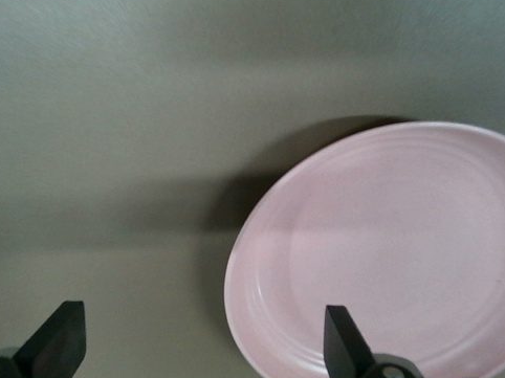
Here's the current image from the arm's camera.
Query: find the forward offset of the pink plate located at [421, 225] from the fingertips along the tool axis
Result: The pink plate located at [421, 225]: 3.1in.
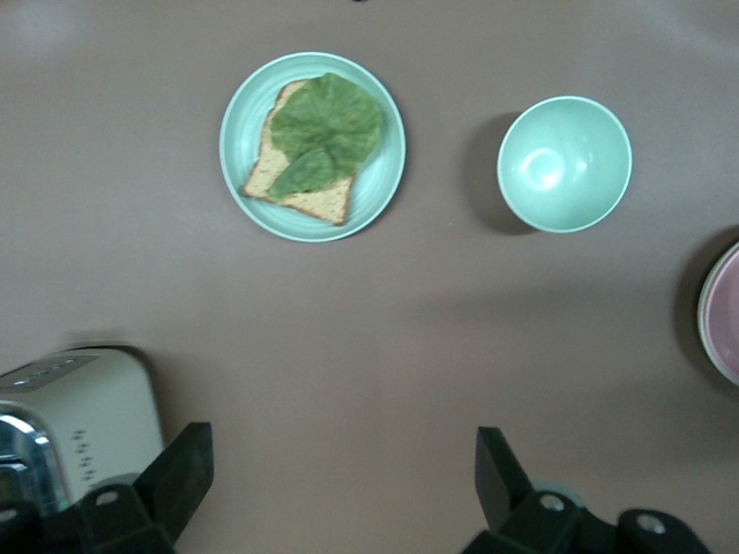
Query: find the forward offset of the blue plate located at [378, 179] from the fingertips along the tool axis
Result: The blue plate located at [378, 179]: 13.5in.
